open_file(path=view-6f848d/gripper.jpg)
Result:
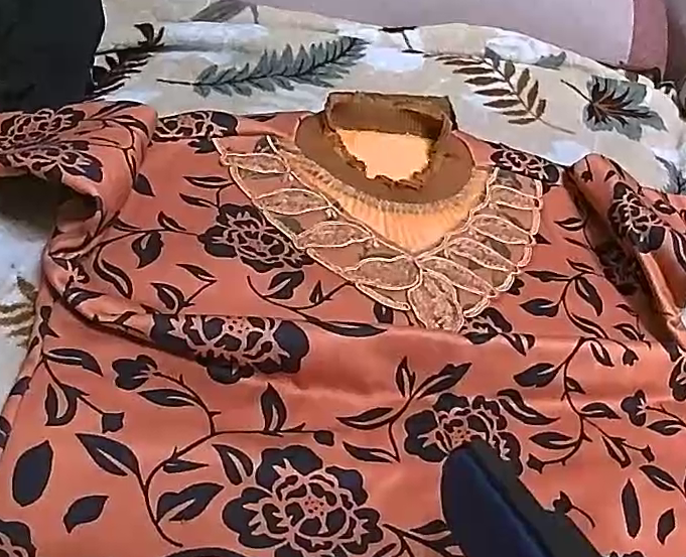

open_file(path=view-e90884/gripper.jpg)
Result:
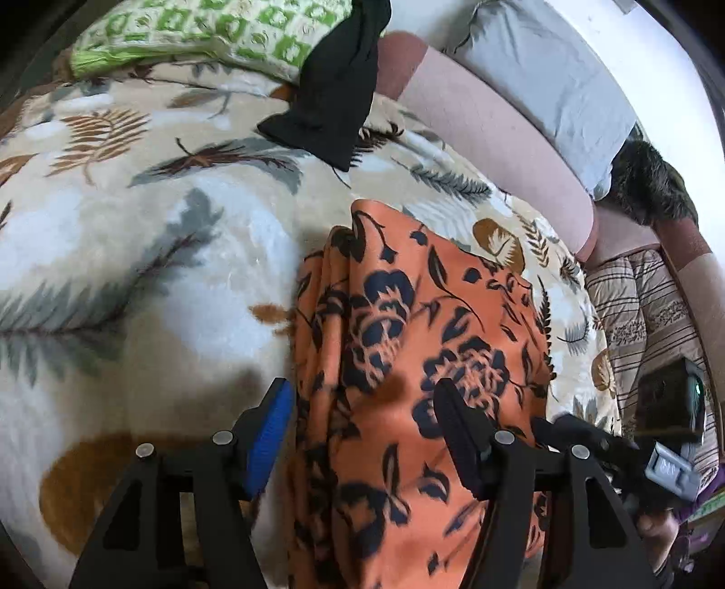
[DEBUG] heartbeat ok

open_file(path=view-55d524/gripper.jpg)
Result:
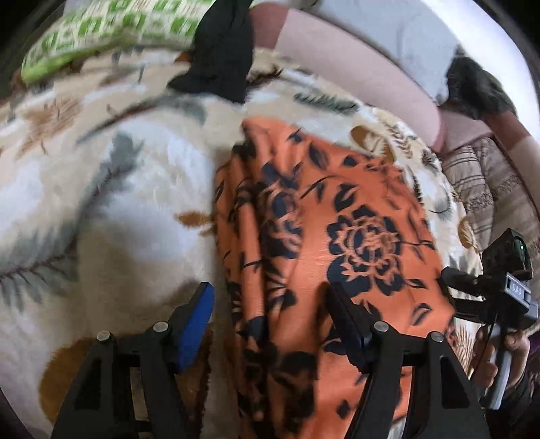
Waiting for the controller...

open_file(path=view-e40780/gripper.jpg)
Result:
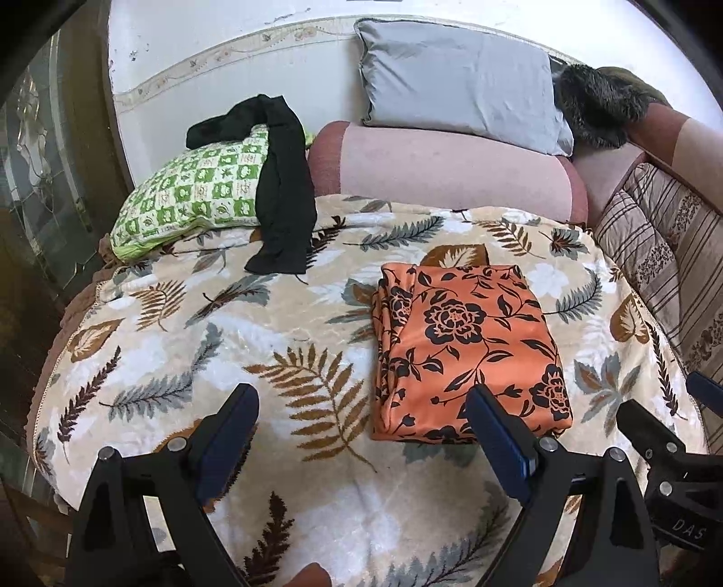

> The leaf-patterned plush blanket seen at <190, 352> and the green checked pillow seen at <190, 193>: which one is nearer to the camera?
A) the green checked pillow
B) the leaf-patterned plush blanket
B)
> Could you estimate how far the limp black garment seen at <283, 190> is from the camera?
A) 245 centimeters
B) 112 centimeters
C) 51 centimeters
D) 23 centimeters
C)
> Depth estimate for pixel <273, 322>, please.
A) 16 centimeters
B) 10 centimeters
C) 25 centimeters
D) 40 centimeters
D)
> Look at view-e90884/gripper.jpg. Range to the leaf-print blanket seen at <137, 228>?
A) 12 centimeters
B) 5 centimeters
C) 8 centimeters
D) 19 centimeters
A)
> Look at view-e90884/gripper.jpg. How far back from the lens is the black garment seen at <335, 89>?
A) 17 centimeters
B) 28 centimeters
B)
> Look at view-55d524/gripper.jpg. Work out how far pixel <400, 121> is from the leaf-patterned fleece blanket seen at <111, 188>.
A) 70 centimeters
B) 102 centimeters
A)
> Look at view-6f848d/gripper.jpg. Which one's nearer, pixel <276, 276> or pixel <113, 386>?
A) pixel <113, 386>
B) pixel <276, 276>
A)
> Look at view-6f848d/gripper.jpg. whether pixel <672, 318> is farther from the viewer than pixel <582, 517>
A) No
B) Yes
B)
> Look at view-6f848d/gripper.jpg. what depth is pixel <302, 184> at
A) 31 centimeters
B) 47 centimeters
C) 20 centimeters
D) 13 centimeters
B)
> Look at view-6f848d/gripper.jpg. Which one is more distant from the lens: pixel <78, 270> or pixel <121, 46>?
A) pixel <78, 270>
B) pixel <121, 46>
B)
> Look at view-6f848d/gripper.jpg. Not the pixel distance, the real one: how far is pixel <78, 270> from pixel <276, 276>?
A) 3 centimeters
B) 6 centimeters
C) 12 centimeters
C)
